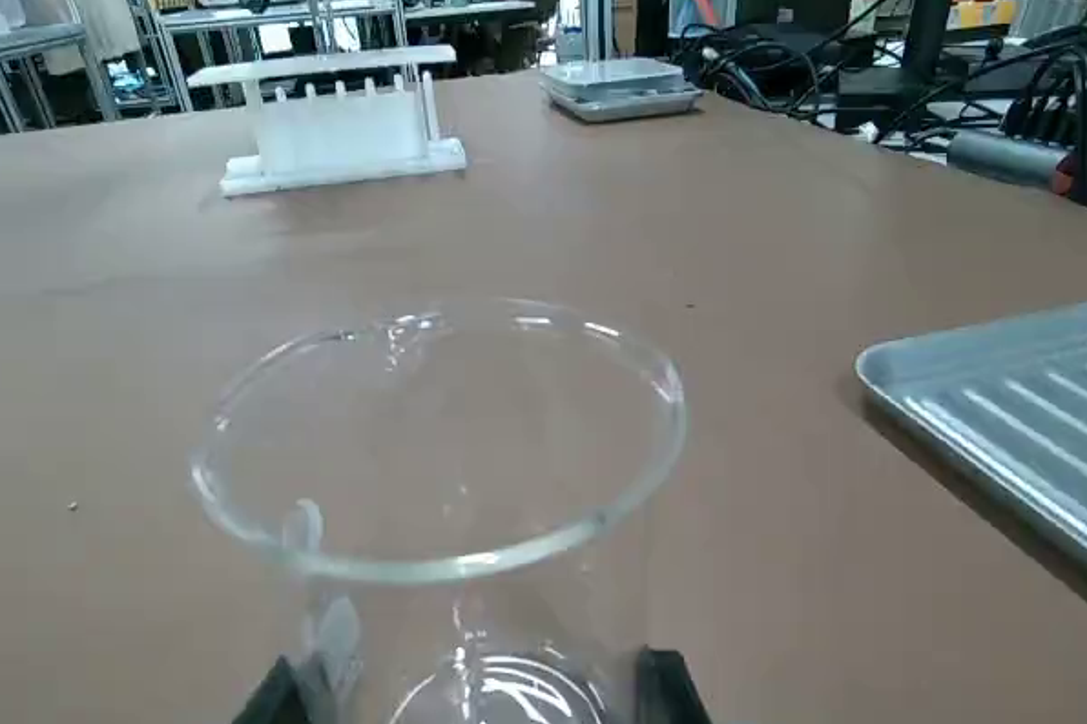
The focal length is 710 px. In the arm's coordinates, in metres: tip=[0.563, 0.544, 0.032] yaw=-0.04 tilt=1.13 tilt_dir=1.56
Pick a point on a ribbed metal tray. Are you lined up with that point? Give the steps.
Ribbed metal tray: at (1007, 394)
Spot straight below the gripper: (495, 723)
Gap right in the picture ~ 0.198 m
Gap up in the picture ~ 0.138 m
Picture right, in the arm's axes = (cos(yaw), sin(yaw)) = (cos(-0.04), sin(-0.04)) = (0.999, -0.040)
Picture up, in the arm's axes = (-sin(yaw), cos(yaw)) = (0.040, 0.999)
Move = gap right * picture right + gap up * picture up = 0.198 * (0.999, -0.040) + 0.138 * (0.040, 0.999) = (0.203, 0.130) m
New position = tip + move = (0.563, 0.544) + (0.203, 0.130) = (0.766, 0.674) m
Distance to move = sqrt(0.203**2 + 0.130**2) = 0.241 m
Lined up (within 0.02 m)? 0.241 >= 0.02, so no
